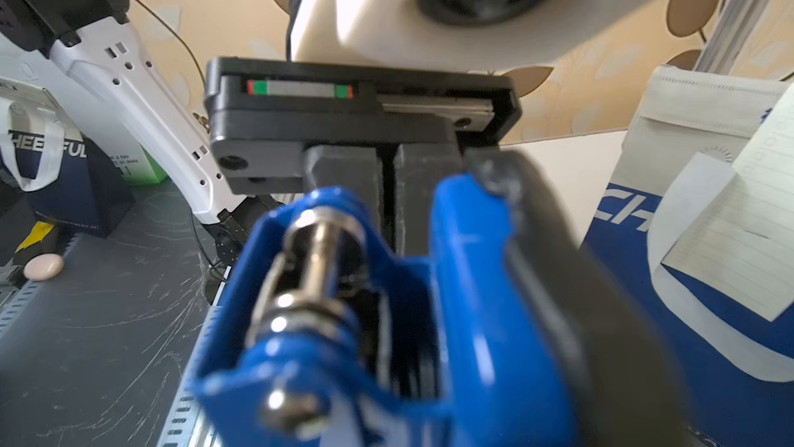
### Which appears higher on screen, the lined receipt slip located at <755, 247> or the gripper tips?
the lined receipt slip located at <755, 247>

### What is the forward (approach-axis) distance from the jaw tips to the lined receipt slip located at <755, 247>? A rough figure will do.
6 in

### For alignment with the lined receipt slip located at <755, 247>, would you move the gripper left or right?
right

